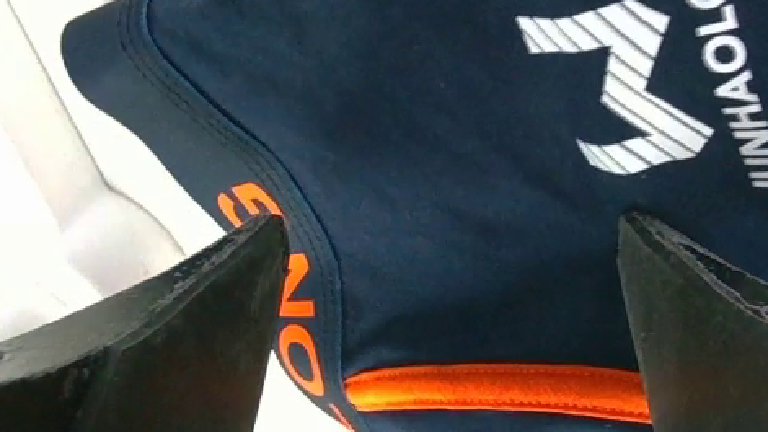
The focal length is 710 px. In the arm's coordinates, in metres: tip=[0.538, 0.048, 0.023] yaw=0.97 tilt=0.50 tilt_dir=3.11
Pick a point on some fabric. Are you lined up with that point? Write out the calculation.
Fabric: at (553, 80)
Where the gripper would land: (451, 221)
Gap right in the picture ≈ 0.020 m
Gap up in the picture ≈ 0.035 m
Picture right, in the arm's axes = (cos(yaw), sin(yaw)) = (cos(0.97), sin(0.97)) = (0.565, 0.825)
Picture up, in the arm's axes = (-sin(yaw), cos(yaw)) = (-0.825, 0.565)
Move = gap right × picture right + gap up × picture up = 0.020 × (0.565, 0.825) + 0.035 × (-0.825, 0.565) = (-0.018, 0.036) m
Target = tip + move = (0.538, 0.048) + (-0.018, 0.036) = (0.520, 0.084) m
Length of the move = √((-0.018)² + 0.036²) = 0.040 m
Lined up (within 0.02 m)? 0.040 ≥ 0.02, so no
